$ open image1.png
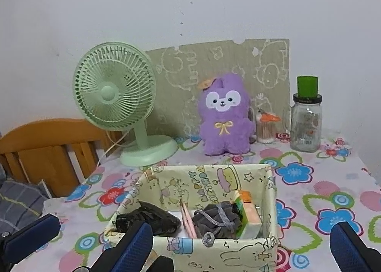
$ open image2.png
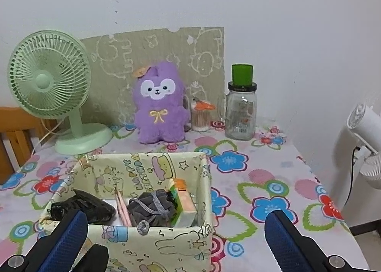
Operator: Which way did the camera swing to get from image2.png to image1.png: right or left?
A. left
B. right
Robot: A
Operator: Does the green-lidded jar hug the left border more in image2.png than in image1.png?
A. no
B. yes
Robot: B
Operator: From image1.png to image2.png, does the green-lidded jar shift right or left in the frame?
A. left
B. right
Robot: A
